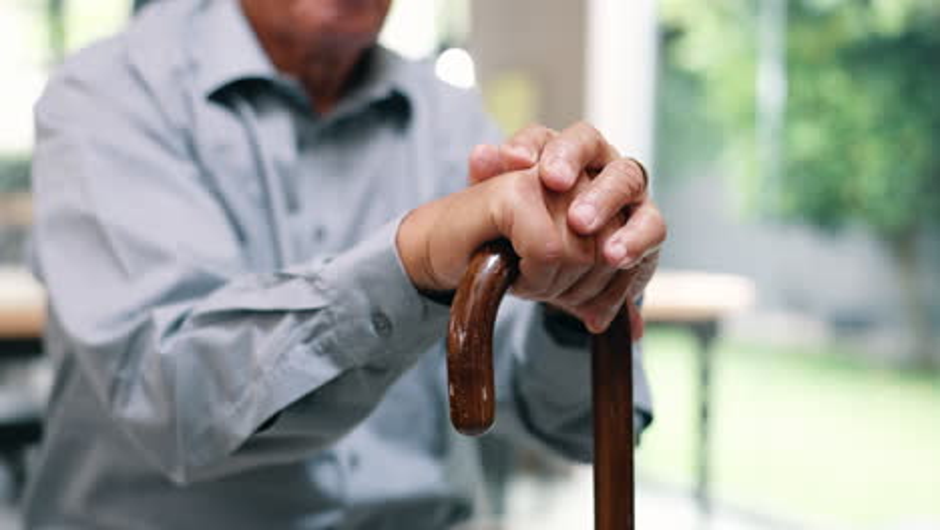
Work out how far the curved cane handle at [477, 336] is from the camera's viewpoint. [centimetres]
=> Approximately 87.7 centimeters.
